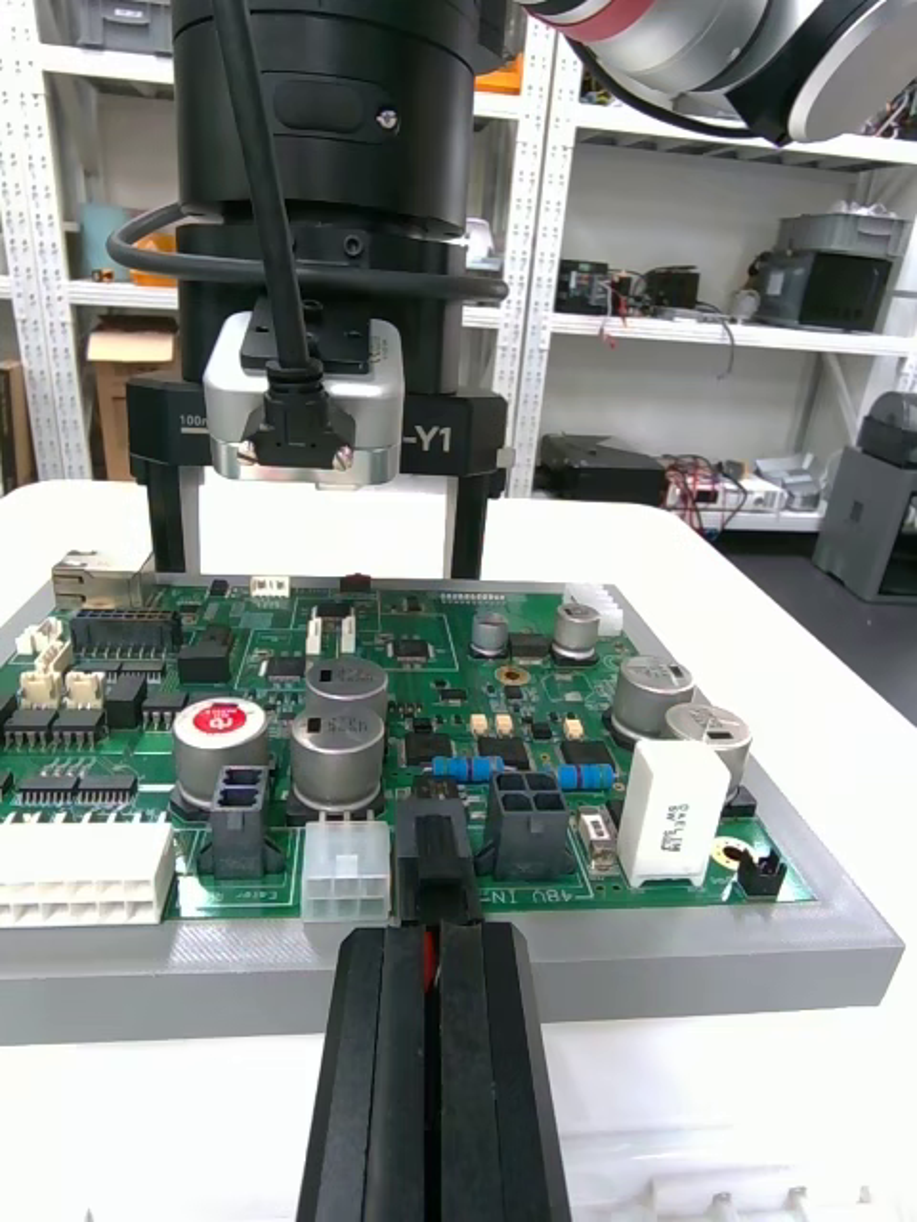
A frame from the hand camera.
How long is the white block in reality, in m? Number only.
0.025
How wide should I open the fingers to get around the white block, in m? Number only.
0.016
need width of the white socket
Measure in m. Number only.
0.015
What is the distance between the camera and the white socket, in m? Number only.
0.126
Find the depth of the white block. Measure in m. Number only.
0.128
